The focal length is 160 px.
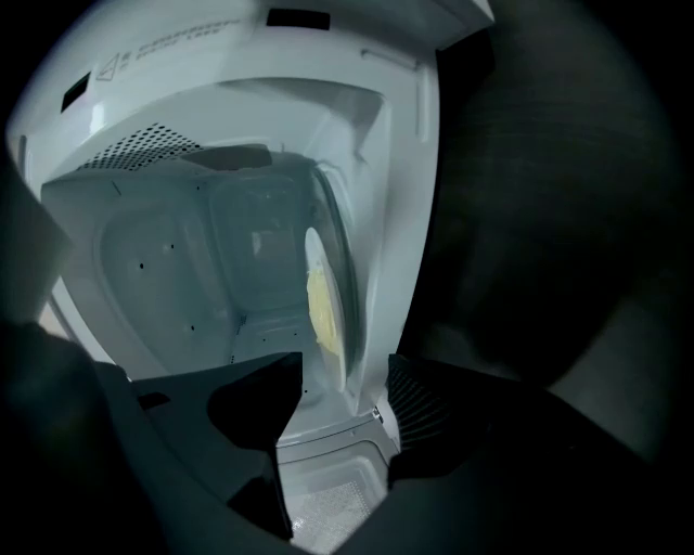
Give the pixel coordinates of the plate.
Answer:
(337, 313)

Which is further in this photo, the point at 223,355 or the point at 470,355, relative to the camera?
the point at 223,355

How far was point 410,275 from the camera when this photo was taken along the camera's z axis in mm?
89

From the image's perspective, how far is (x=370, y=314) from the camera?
96mm

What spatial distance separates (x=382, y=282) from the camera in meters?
0.086

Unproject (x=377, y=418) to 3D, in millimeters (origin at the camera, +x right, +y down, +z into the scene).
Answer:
(41, 185, 170)

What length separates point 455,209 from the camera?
85mm

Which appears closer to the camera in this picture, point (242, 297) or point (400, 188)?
point (400, 188)

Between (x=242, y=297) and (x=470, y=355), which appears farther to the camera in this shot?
(x=242, y=297)

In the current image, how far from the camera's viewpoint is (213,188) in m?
0.206

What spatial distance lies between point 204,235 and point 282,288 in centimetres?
18.6

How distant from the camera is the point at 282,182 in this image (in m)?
0.241

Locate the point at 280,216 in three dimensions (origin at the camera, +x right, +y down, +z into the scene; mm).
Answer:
(-117, -106, 270)

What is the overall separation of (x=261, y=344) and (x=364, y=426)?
23.3cm

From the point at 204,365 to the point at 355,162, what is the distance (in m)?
0.313

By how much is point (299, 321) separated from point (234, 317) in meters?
0.146

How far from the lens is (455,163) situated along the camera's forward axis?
0.075m

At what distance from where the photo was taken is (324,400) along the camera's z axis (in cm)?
19.5
